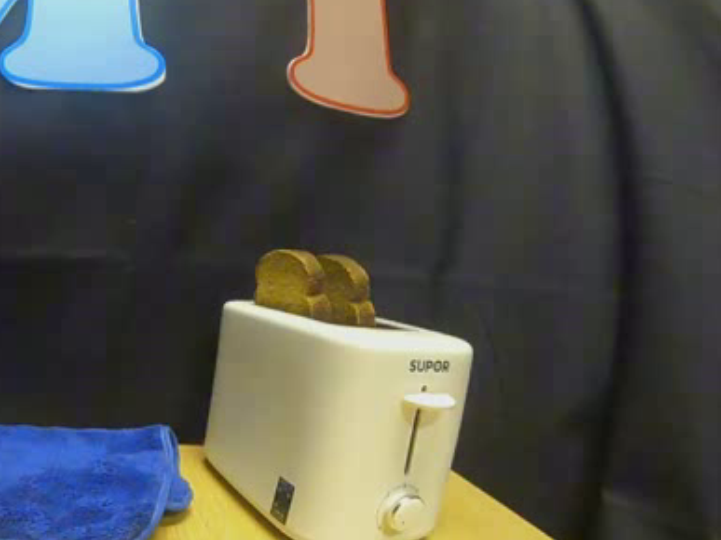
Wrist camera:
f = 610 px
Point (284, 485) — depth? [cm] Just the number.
39.4
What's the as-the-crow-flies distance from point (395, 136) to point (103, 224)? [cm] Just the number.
36.3
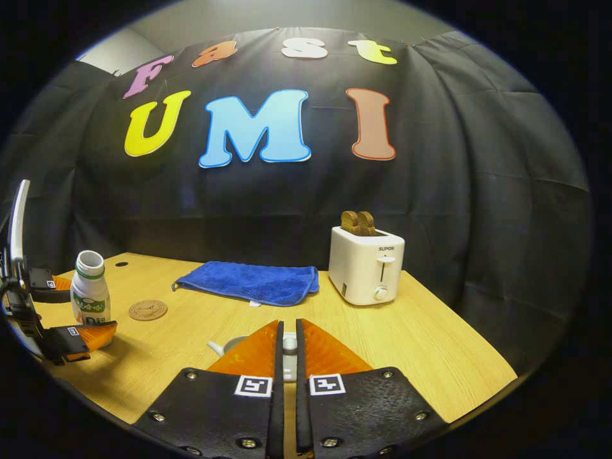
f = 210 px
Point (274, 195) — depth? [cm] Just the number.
62.2
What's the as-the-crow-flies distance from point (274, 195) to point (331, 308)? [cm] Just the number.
41.0
